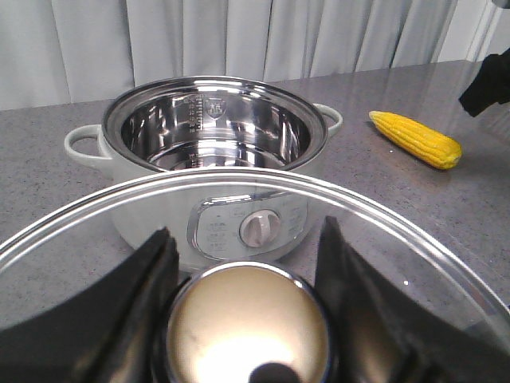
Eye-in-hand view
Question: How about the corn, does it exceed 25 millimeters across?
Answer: Yes.

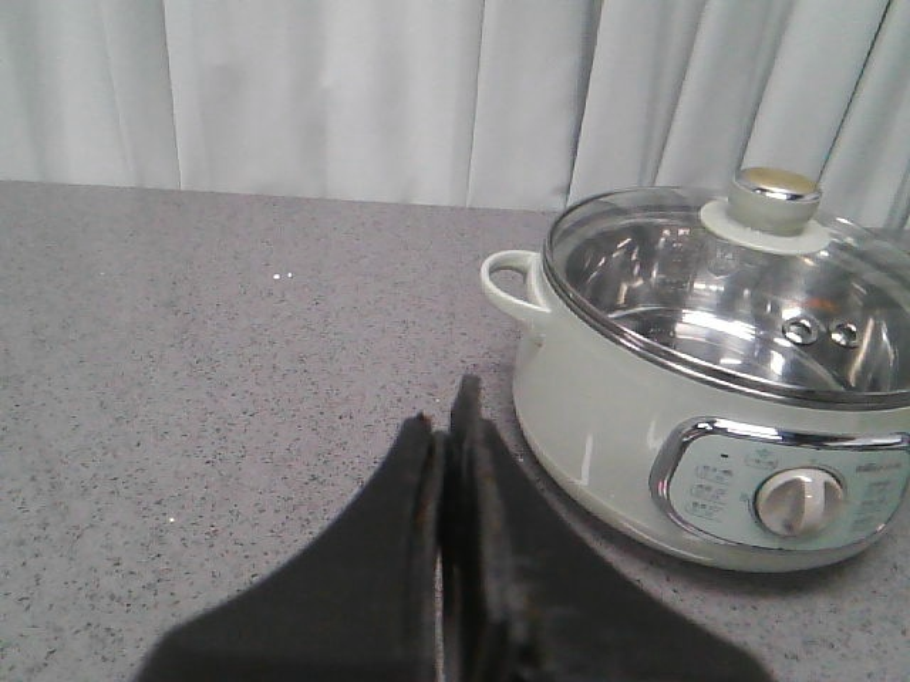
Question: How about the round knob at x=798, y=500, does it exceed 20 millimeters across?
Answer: Yes.

